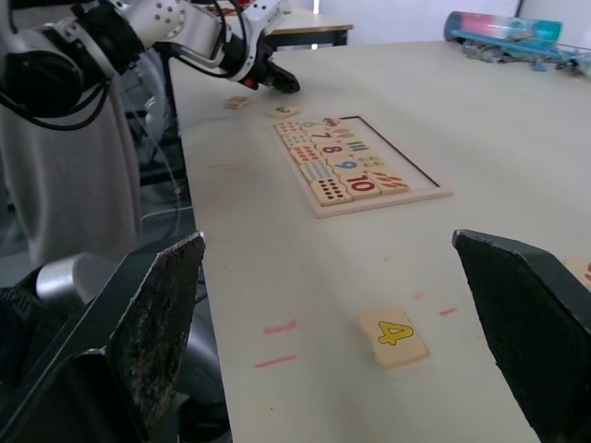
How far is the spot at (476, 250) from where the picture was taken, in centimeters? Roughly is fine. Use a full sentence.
The spot at (476, 250) is at a depth of 9 cm.
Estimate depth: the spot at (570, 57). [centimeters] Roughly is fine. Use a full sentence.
The estimated depth of the spot at (570, 57) from the camera is 62 cm.
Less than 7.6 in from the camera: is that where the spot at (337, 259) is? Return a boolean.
False
